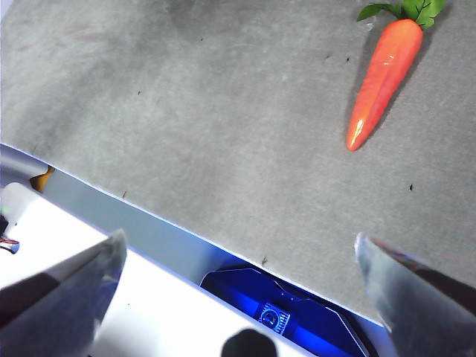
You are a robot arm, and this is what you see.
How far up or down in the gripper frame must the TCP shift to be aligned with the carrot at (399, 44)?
7.5 cm up

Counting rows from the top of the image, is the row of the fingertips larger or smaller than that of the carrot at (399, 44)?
larger

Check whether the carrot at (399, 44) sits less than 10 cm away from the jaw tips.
no

